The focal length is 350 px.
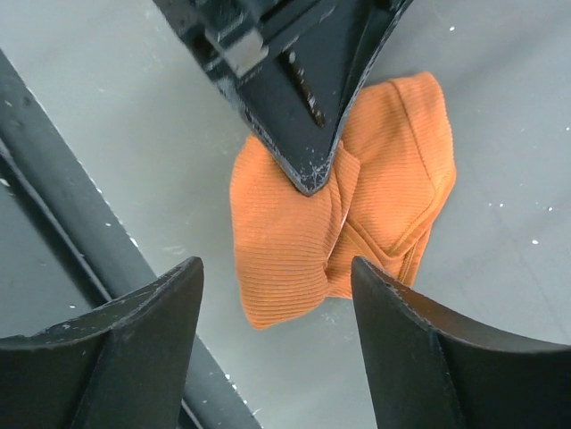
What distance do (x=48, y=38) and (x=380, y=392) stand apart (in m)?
0.23

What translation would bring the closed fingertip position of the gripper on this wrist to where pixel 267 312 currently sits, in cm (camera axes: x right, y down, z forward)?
(-0.5, 2.4, 1.4)

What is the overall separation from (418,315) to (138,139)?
0.549 ft

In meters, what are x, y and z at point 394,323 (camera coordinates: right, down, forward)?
(0.029, 0.028, 0.093)

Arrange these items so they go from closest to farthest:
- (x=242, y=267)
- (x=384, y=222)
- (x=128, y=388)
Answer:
(x=128, y=388) < (x=242, y=267) < (x=384, y=222)

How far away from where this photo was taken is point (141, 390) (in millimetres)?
82

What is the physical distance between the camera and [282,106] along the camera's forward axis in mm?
127

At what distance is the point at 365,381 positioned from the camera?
0.20m

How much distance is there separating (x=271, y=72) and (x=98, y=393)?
0.328 ft

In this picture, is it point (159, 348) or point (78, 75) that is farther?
point (78, 75)

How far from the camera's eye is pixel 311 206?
165mm

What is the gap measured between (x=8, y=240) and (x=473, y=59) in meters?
0.28

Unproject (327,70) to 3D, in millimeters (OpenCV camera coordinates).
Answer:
(15, -53, 125)

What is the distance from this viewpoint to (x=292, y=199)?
16.2 centimetres

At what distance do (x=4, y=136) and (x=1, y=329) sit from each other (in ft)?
0.36

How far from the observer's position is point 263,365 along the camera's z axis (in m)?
0.20

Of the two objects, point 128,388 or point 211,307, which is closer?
point 128,388

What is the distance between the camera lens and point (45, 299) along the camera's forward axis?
19.4 cm

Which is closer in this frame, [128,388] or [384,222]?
[128,388]

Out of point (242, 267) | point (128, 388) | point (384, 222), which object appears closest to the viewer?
point (128, 388)

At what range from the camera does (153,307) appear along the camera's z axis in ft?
0.30

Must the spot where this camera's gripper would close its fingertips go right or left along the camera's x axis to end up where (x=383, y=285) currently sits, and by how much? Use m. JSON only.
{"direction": "right", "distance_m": 0.034}

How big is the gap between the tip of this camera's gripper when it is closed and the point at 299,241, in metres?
0.02

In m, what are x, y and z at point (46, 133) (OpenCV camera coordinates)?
(-0.136, -0.048, 0.197)

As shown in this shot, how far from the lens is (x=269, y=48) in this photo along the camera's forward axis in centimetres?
9.7

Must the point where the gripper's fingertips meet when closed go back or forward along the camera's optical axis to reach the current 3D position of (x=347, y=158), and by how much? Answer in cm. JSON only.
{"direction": "forward", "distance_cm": 2.3}

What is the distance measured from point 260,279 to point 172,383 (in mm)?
63
